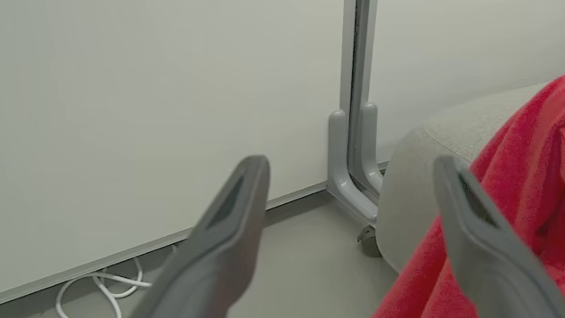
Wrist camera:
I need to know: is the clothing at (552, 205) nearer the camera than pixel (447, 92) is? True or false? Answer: True
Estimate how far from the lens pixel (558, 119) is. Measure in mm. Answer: Maybe 131mm.
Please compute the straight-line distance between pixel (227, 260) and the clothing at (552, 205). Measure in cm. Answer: Looks like 11.4cm.
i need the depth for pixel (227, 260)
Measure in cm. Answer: 8.4cm, roughly.
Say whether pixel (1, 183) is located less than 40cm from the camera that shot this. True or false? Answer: False
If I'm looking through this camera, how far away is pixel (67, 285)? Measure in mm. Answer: The depth is 820mm.
